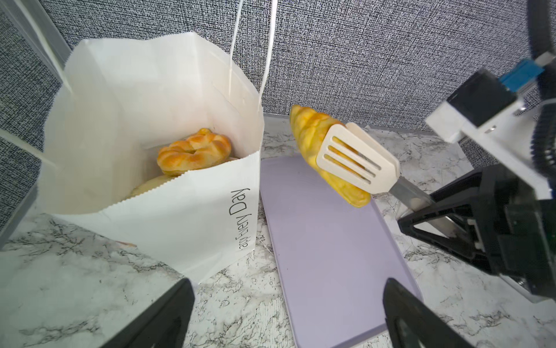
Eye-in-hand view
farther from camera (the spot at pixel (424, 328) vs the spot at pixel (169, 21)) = spot at pixel (169, 21)
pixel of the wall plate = Not in view
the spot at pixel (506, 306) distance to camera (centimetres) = 41.5
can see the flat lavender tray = Yes
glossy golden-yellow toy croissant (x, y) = (309, 132)
